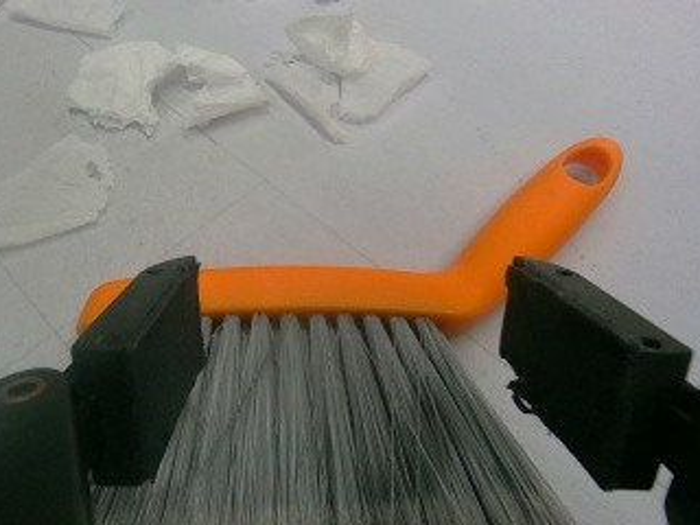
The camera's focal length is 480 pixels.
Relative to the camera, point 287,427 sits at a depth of 10.1 centimetres.
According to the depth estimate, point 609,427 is 7.1 centimetres from the camera.
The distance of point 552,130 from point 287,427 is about 18.3 centimetres.
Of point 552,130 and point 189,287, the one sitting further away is point 552,130.
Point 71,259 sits 15.7 centimetres from the camera.
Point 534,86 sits 23.6 centimetres from the camera.
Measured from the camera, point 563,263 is 17.9 centimetres away.
